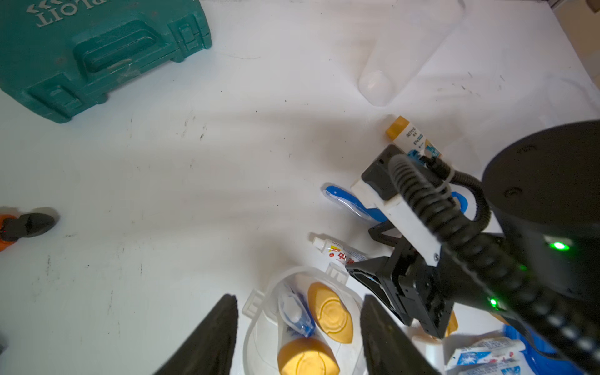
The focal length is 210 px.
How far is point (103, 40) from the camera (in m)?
0.26
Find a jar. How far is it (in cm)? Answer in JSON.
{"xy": [260, 327], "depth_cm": 24.3}
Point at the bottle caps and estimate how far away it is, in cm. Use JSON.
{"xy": [330, 313], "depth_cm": 14.9}
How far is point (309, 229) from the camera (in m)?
0.28
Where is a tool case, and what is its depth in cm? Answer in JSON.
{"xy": [97, 55], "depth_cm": 26.7}
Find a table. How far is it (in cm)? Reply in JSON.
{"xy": [162, 194], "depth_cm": 26.7}
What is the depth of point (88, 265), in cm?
23.7
